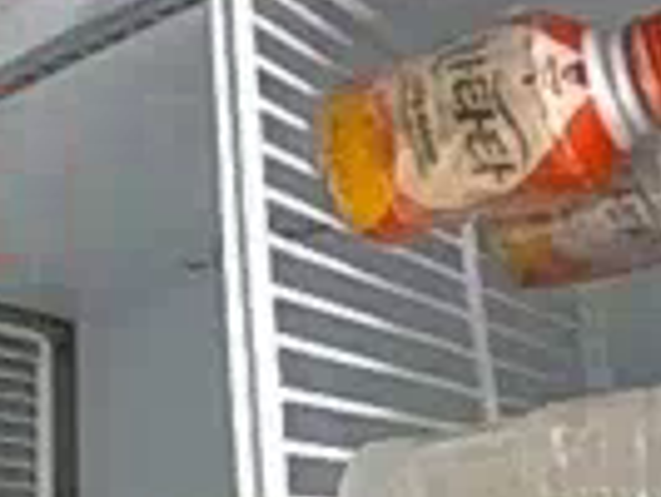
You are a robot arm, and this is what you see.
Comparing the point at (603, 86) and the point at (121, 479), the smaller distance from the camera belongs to the point at (603, 86).
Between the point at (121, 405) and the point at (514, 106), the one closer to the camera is the point at (514, 106).
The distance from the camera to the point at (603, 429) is 31.6 centimeters.
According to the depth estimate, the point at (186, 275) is 81.5 centimeters from the camera.
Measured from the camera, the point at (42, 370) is 87.0 centimeters away.
